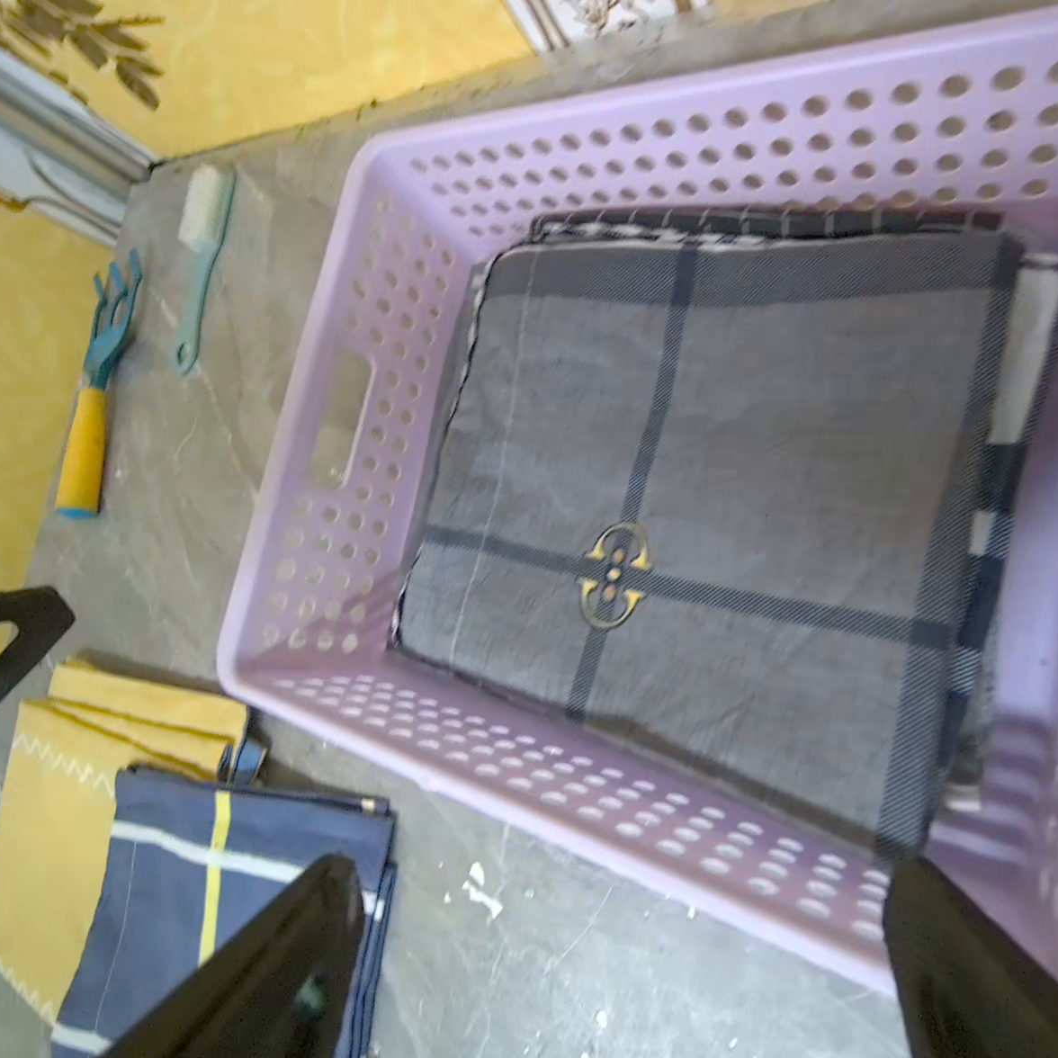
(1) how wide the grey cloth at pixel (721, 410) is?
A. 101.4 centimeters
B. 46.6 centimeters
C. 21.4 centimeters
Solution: C
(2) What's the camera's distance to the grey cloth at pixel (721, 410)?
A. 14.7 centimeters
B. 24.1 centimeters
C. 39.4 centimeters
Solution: B
